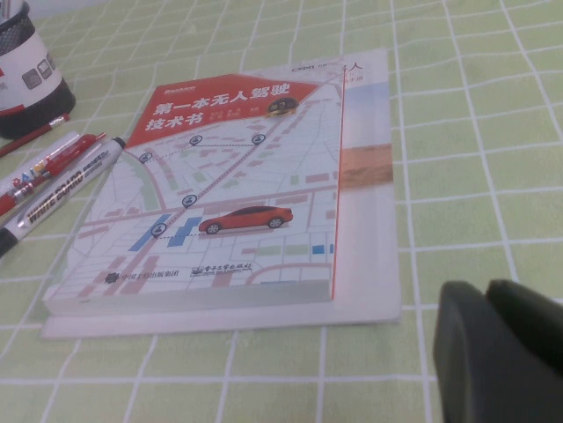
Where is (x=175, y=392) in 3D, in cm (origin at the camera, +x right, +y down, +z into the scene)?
(-5.0, 8.8, 26.9)

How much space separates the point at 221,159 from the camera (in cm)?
39.6

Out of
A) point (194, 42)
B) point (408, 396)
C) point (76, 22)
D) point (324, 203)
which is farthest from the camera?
point (76, 22)

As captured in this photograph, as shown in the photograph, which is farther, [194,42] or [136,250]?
[194,42]

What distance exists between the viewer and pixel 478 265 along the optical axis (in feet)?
0.903

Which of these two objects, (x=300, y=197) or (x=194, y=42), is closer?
(x=300, y=197)

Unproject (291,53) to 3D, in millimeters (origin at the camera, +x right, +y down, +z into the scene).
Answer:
(16, -158, 512)

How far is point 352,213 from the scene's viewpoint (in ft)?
1.055

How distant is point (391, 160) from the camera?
0.350 metres

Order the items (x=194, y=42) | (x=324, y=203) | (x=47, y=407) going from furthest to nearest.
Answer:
(x=194, y=42)
(x=324, y=203)
(x=47, y=407)

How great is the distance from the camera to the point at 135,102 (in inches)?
20.45

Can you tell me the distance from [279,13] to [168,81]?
152 mm

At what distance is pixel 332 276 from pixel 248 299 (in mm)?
48

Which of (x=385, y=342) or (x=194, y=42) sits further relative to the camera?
(x=194, y=42)

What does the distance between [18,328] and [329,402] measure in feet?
0.681

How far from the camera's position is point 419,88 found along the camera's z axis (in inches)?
16.09

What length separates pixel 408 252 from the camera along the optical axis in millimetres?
293

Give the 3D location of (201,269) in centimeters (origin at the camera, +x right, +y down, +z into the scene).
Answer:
(-4.2, 3.0, 30.9)

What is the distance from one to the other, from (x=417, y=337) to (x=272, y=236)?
0.103 metres

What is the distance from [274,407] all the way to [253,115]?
0.249 metres

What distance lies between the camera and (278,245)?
0.308m

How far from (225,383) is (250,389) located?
1.4 cm

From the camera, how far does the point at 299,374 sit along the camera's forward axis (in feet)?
0.841
